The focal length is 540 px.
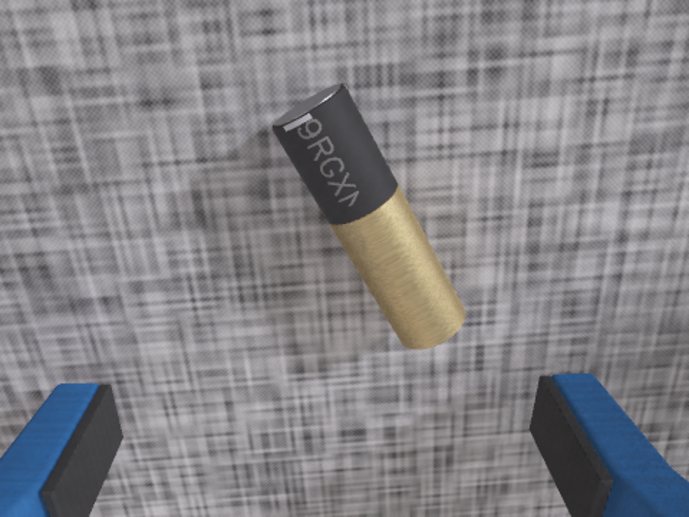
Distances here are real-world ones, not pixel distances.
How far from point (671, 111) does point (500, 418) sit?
75 mm

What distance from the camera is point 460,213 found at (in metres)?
0.11

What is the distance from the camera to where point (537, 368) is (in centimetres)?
12.5

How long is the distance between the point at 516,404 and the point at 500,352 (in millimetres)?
16

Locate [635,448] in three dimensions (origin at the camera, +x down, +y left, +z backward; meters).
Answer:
(0.033, -0.050, -0.096)

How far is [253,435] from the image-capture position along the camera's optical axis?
12.8cm

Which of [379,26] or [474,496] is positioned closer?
[379,26]

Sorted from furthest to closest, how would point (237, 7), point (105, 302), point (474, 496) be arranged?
point (474, 496), point (105, 302), point (237, 7)

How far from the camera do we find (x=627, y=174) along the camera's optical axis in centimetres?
10.7

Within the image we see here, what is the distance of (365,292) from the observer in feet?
0.37

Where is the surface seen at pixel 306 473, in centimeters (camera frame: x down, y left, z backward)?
(5.3, 1.0, -13.4)

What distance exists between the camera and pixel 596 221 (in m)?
0.11

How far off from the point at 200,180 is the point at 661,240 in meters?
0.09

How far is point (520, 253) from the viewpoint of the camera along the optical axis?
0.370ft

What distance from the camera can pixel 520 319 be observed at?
0.12 meters

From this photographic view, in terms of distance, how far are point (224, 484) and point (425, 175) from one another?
0.09 m

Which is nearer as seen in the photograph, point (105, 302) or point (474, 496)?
point (105, 302)

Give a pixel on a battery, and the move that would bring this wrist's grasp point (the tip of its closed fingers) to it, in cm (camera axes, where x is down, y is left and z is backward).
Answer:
(371, 216), offset (-3.9, -0.8, 2.4)
